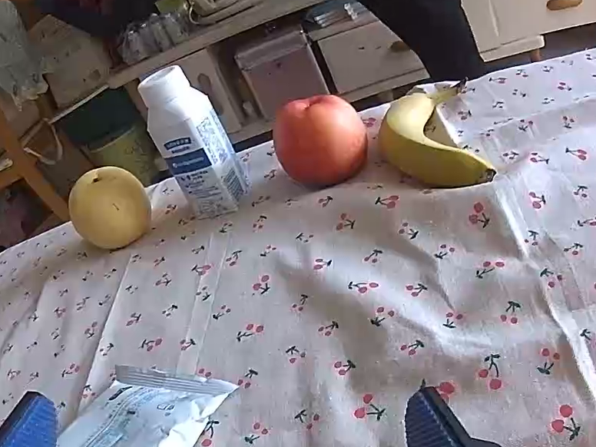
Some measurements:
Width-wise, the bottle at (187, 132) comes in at 0.057 m.
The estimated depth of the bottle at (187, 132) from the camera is 0.371 m.
